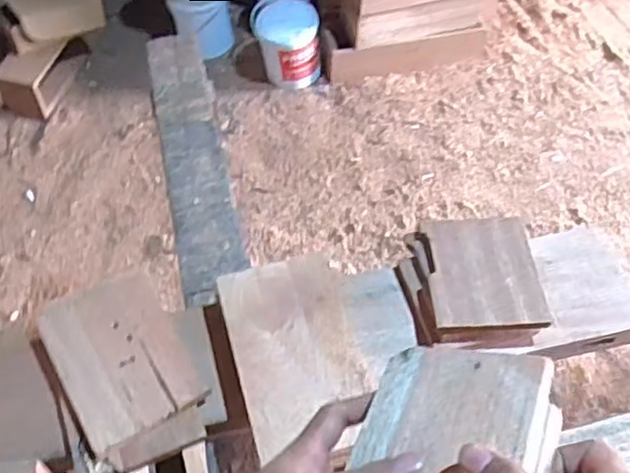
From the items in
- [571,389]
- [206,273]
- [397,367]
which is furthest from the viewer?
[571,389]

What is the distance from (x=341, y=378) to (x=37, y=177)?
4.818 feet

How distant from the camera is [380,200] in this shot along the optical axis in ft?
5.706

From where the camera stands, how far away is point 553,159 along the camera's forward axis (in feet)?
5.944

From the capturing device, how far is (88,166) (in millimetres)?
1825

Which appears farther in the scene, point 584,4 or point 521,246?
point 584,4

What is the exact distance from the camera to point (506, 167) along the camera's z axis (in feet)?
5.908

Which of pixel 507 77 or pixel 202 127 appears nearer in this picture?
pixel 202 127

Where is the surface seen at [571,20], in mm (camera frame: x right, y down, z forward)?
(823, -695, 2126)

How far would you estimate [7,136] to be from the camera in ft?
6.034

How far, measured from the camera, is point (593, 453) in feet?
1.297

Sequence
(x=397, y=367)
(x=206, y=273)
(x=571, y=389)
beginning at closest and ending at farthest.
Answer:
(x=397, y=367), (x=206, y=273), (x=571, y=389)

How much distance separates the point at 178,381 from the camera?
599 mm

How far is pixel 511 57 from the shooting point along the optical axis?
202.1 centimetres

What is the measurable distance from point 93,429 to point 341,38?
4.864ft

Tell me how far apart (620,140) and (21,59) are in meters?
1.658

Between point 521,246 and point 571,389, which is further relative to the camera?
point 571,389

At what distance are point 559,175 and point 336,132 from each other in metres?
0.618

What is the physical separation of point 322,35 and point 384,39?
17.4 cm

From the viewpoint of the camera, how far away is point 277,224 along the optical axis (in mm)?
1708

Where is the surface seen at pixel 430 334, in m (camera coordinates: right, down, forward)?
(0.110, 0.094, 0.634)

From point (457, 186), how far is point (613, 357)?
1.894ft

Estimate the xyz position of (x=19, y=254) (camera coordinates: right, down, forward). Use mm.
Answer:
(-744, 45, 1666)
